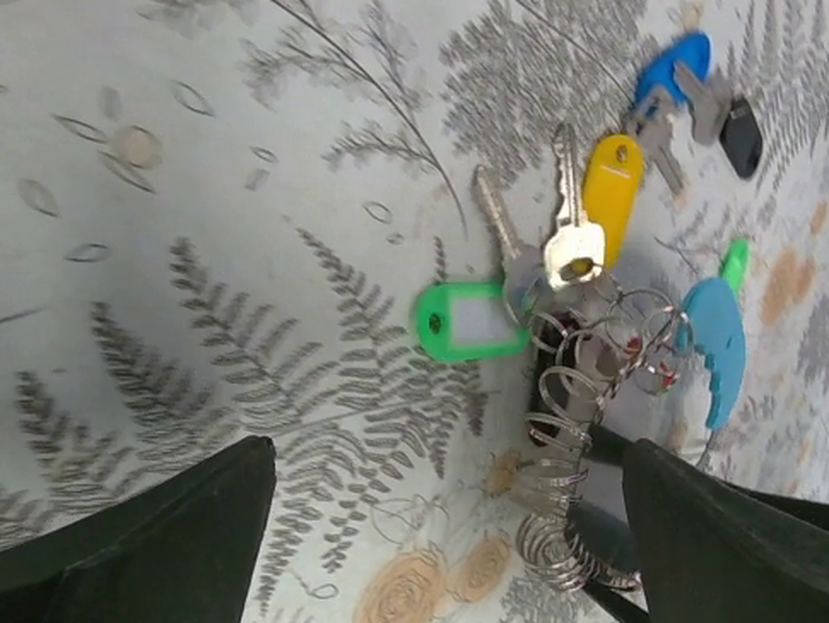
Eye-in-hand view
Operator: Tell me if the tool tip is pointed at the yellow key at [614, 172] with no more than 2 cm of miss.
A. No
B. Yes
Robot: A
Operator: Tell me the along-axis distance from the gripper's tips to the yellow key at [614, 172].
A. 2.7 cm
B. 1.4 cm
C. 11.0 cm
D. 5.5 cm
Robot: C
